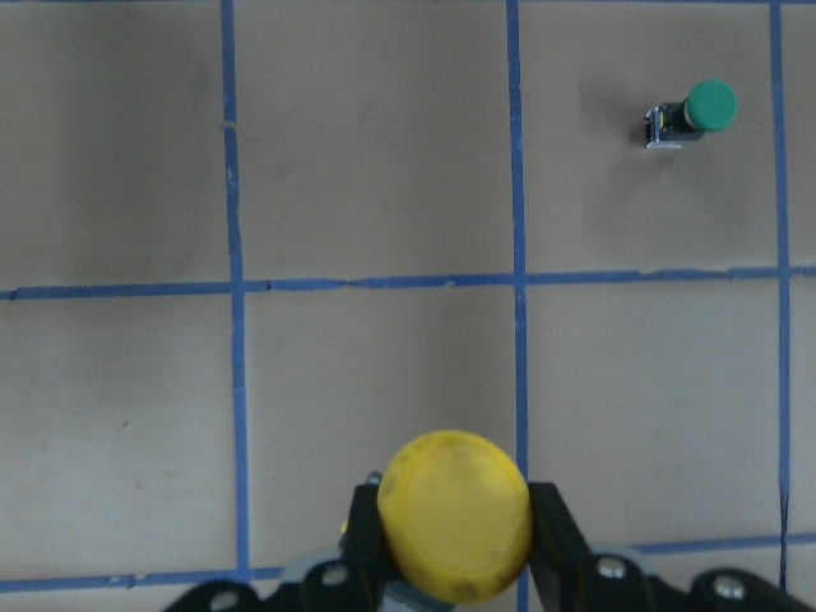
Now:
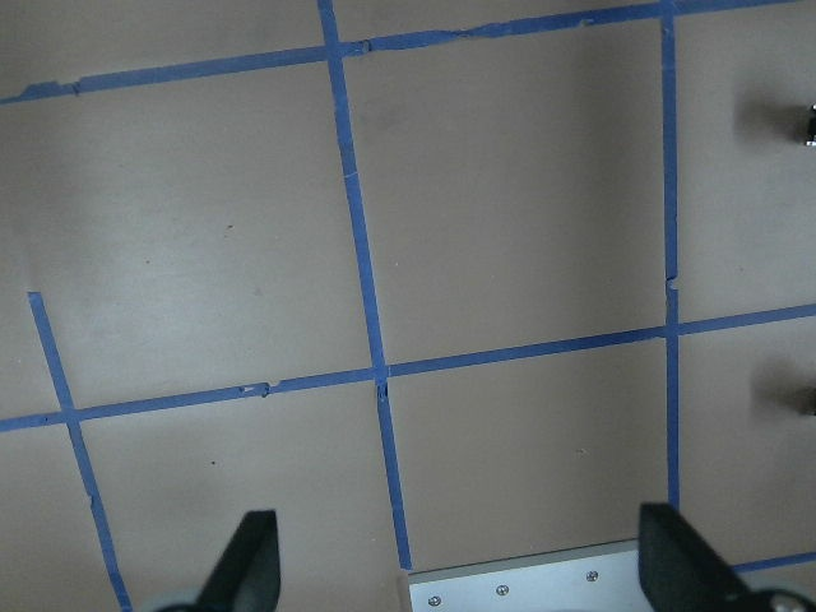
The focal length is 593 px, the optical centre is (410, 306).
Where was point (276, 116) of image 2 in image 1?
[180, 334]
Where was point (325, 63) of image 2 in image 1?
[229, 295]
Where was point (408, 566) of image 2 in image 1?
out of view
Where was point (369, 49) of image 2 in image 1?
[267, 287]
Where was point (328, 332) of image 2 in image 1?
[200, 530]
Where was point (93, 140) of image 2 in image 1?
[17, 339]
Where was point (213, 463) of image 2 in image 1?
out of view
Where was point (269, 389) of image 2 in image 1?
[135, 582]
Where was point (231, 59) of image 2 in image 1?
[149, 285]
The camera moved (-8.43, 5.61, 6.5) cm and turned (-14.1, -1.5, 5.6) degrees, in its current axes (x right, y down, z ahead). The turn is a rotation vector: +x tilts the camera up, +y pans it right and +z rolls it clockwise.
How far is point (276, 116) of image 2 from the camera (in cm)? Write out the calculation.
Same point in image 1: (180, 334)
Lens distortion: small
With the camera's turn undone = (180, 334) rotated by (14.1, 1.5, -5.6) degrees = (191, 209)
Disparity in y = 209 − 116 = 93 px
Pixels from centre = 209 − 306 = -97 px
Depth = (focal length × move down − pixels from centre × move ahead) / disparity = (593 × 5.61 − (-97) × 6.5) / 93 = (3326.73 − (-630.5)) / 93 = 3957.23 / 93 = 42.6 cm
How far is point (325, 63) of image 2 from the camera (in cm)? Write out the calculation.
Same point in image 1: (229, 295)
Lens distortion: small
With the camera's turn undone = (229, 295) rotated by (14.1, 1.5, -5.6) degrees = (233, 164)
Disparity in y = 164 − 63 = 101 px
Pixels from centre = 164 − 306 = -142 px
Depth = (focal length × move down − pixels from centre × move ahead) / disparity = (593 × 5.61 − (-142) × 6.5) / 101 = (3326.73 − (-923)) / 101 = 4249.73 / 101 = 42.1 cm
